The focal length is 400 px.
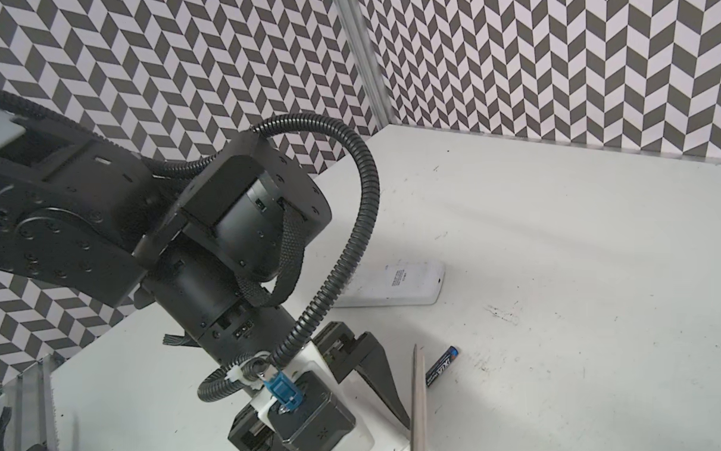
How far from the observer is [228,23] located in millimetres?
743

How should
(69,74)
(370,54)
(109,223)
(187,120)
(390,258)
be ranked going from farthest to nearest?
(370,54)
(187,120)
(69,74)
(390,258)
(109,223)

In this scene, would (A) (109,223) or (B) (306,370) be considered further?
(A) (109,223)

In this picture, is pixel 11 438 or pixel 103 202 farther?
pixel 11 438

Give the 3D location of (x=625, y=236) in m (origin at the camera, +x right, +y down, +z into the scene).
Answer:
(0.268, 0.010, 0.378)

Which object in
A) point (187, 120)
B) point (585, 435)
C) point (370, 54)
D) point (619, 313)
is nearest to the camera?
point (585, 435)

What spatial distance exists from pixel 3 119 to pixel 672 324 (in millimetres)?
452

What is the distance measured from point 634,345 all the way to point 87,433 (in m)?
0.57

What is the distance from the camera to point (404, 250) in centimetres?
50.3

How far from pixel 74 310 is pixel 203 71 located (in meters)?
0.43

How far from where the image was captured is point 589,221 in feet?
1.36

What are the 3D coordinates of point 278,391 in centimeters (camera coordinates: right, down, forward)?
(-3.8, 7.5, 18.5)

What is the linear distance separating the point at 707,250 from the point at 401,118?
59.2cm

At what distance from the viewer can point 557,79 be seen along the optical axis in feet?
1.74

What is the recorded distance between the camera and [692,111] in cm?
42.0

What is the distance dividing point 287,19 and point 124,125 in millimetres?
327

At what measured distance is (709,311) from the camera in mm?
283

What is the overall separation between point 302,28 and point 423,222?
473 millimetres

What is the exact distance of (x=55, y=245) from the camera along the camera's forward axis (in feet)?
0.73

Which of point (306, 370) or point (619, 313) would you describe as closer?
point (306, 370)

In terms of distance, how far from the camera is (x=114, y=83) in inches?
26.38

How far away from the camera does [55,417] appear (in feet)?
1.67

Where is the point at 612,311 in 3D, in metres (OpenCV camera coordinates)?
(0.219, 0.069, 0.318)
